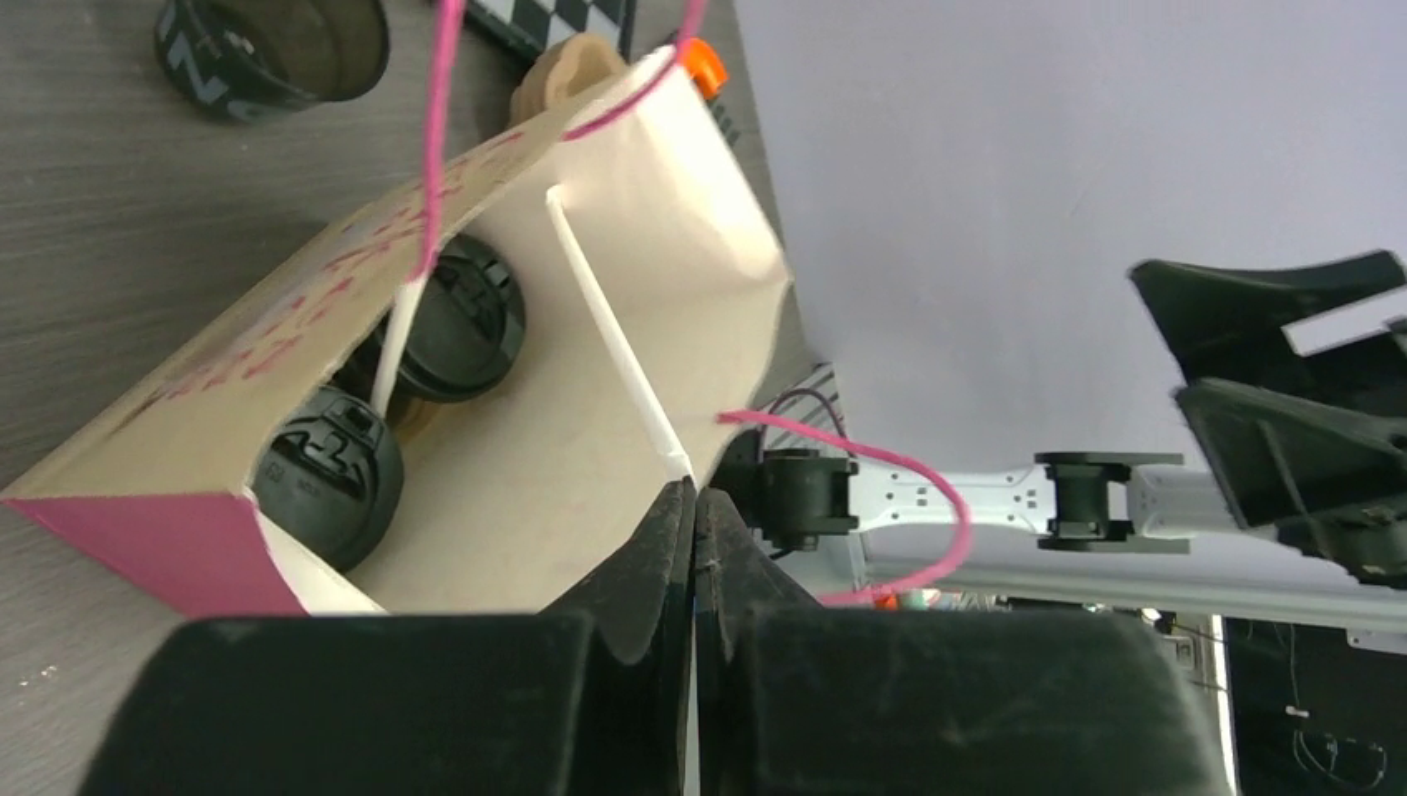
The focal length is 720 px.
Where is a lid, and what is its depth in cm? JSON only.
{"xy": [329, 476], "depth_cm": 30.9}
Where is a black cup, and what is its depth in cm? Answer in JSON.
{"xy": [286, 45], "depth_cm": 38.0}
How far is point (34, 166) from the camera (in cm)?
32.1
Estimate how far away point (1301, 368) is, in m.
0.353
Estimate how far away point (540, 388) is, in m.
0.375
